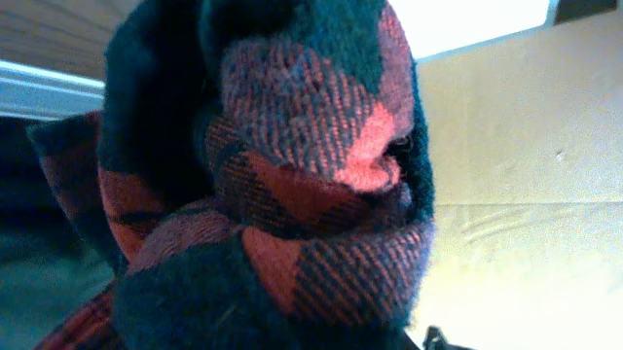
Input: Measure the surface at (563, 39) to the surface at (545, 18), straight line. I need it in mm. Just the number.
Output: 64
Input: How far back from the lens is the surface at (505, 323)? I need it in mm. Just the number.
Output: 846
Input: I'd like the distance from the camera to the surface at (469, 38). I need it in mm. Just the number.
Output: 804
